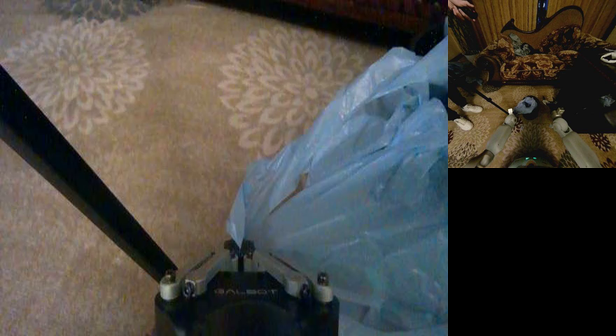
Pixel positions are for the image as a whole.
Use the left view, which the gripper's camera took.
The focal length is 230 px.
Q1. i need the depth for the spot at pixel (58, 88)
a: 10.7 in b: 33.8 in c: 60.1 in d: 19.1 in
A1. d

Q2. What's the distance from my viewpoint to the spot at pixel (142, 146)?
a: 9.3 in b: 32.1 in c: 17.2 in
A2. c

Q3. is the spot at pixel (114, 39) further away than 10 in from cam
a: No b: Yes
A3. b

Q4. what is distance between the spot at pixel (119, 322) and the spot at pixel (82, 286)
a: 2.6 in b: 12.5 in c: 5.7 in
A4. a

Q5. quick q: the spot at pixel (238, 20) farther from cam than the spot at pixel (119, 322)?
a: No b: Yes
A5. b

